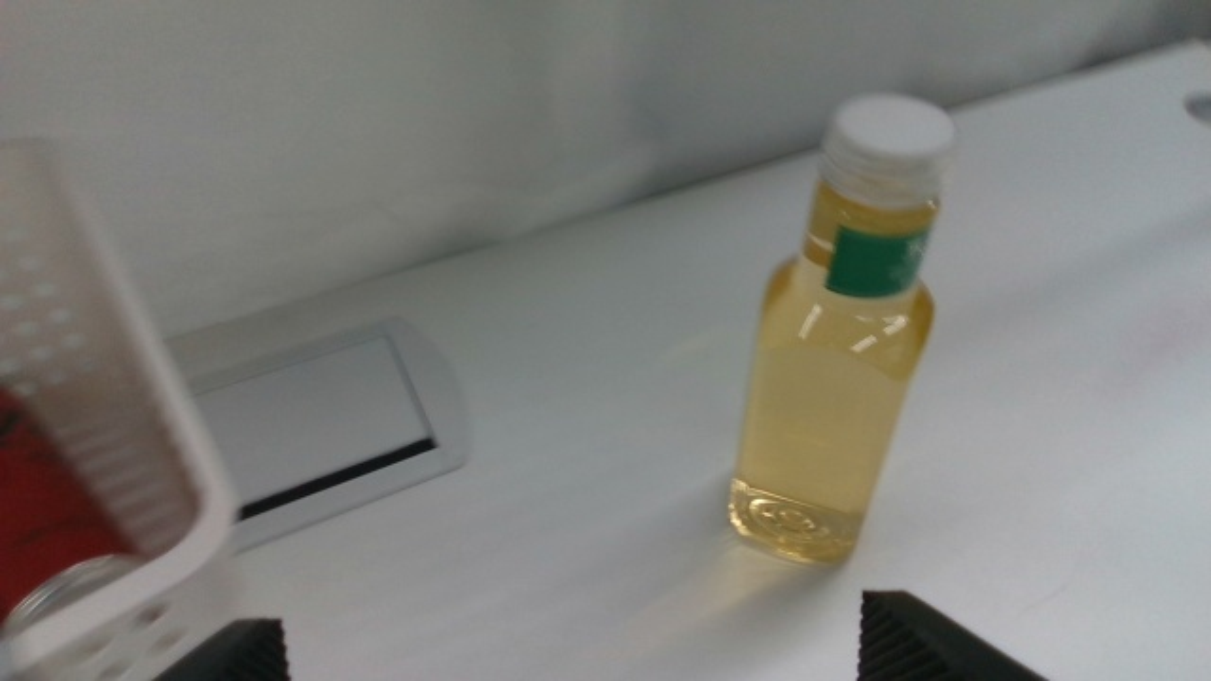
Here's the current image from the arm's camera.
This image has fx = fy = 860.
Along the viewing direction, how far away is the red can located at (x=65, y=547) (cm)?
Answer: 32.2 centimetres
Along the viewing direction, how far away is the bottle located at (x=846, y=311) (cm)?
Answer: 27.9 centimetres
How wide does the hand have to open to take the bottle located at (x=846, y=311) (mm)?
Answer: 54 millimetres
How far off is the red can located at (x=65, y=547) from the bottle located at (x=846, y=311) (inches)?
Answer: 11.7 inches
